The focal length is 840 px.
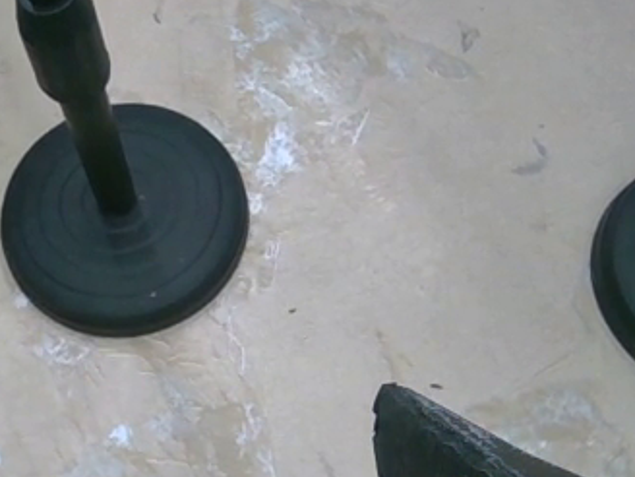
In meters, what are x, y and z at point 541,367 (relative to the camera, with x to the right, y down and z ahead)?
(0.086, 0.052, 0.354)

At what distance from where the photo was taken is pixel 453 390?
0.347 m

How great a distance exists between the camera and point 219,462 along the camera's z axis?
1.074ft

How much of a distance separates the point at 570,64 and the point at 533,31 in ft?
0.077

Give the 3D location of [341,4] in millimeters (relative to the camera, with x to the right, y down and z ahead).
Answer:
(9, -113, 429)

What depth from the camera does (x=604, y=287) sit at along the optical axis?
36.4cm

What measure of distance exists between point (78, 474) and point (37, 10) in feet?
0.596

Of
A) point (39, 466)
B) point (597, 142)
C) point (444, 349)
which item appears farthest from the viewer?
point (597, 142)

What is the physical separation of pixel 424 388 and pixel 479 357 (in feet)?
0.084

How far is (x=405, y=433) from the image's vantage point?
0.428 feet

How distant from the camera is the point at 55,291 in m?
0.341

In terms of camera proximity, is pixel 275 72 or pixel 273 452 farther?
pixel 275 72

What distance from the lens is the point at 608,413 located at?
0.347 metres

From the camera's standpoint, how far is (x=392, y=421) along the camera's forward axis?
0.450ft

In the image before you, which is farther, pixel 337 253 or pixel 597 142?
pixel 597 142

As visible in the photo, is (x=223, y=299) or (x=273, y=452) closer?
(x=273, y=452)

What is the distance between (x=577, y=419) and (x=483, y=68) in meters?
0.165

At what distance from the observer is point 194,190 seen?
14.31 inches

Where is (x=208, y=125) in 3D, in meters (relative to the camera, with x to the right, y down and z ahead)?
(-0.052, -0.053, 0.396)

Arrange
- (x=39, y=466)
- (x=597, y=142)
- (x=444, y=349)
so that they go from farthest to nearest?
(x=597, y=142) → (x=444, y=349) → (x=39, y=466)

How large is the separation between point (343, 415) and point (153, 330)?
85mm

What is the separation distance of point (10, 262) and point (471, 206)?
20.1 cm

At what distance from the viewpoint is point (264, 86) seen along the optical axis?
1.333 feet
